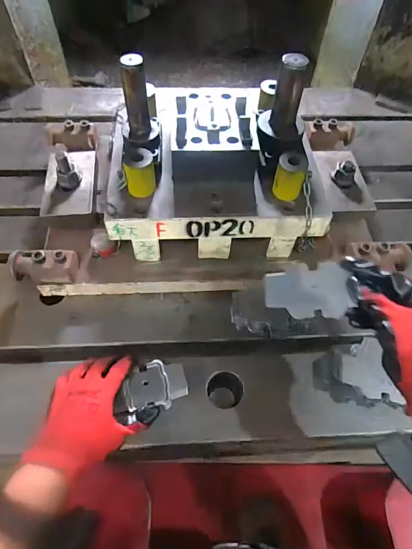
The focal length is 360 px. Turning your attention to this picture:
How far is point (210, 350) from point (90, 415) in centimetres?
19.3

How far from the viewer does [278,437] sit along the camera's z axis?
48.8 cm

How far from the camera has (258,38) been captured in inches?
79.06

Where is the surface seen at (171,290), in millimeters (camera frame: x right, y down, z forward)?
(-54, 25, 570)

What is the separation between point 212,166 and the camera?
2.383ft

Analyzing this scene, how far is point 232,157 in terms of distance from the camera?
28.72 inches

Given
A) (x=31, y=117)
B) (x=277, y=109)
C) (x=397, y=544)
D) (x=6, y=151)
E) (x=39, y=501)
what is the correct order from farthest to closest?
(x=31, y=117)
(x=6, y=151)
(x=277, y=109)
(x=397, y=544)
(x=39, y=501)

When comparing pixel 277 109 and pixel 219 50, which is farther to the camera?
pixel 219 50

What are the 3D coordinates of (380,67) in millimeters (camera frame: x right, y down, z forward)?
(504, -599, 1040)

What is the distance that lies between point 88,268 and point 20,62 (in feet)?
2.38

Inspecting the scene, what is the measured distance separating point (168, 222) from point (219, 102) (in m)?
0.22

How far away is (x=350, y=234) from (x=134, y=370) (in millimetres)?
437

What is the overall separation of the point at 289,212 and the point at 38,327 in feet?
1.40

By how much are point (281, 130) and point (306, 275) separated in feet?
0.87

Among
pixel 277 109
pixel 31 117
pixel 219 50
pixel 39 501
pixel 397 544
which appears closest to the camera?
pixel 39 501

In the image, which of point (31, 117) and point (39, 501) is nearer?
point (39, 501)

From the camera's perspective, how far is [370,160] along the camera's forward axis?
85.9cm

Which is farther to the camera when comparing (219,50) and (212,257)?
(219,50)

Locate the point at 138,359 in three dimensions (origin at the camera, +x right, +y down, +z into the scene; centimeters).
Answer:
(-9.3, 11.7, 49.7)

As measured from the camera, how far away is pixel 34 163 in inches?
32.82

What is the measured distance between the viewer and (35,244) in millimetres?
633

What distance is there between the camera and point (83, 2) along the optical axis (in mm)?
1979

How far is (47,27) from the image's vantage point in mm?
1122
